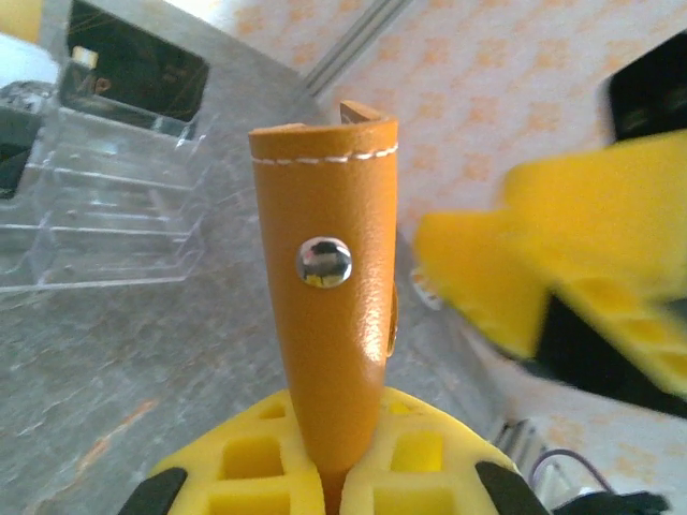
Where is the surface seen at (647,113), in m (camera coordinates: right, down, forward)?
(0.112, -0.052, 0.151)

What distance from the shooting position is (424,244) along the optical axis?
0.15 metres

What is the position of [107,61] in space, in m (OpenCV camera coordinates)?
(-0.131, -0.112, 0.238)

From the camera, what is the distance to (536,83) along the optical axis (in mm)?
655

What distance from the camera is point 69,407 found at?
8.39 inches

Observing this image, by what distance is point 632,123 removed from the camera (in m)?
0.15

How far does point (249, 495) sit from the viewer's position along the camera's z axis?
0.06 meters

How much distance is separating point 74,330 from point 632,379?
0.863ft

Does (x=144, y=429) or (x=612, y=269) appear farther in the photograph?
(x=144, y=429)

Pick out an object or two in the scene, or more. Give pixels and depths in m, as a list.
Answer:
- card holder (334, 291): 0.054 m

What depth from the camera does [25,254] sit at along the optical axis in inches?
9.39

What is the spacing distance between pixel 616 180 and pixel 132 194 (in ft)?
0.90

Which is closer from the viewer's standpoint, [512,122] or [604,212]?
[604,212]

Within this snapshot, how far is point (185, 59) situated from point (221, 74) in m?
0.32

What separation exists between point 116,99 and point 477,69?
0.62 m

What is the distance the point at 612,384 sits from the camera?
13.7 centimetres

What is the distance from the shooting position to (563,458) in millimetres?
643

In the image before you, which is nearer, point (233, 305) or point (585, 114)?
point (233, 305)
